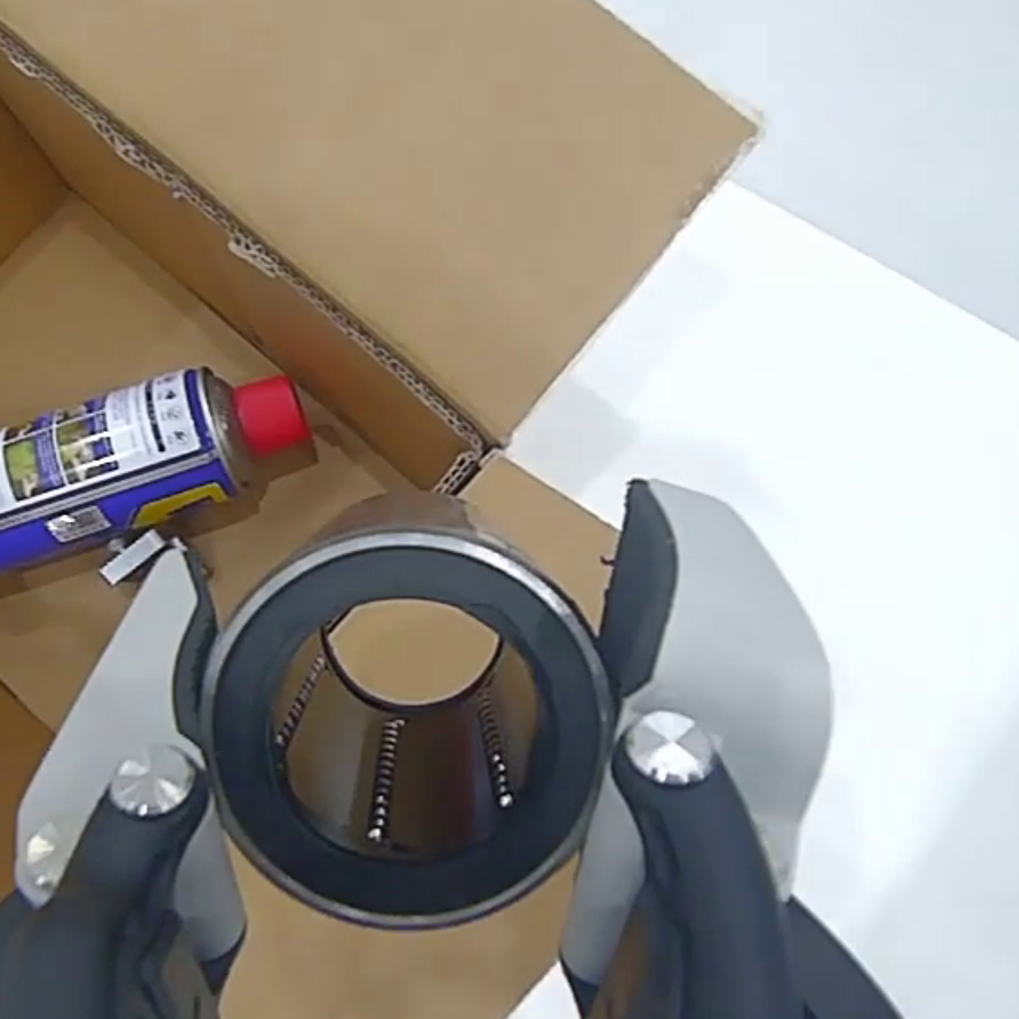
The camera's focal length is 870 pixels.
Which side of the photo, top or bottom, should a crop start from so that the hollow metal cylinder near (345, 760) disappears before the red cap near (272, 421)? Bottom
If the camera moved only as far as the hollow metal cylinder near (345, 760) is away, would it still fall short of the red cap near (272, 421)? Yes
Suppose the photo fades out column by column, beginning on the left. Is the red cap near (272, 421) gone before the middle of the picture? Yes
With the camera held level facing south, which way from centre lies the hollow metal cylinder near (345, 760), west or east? East
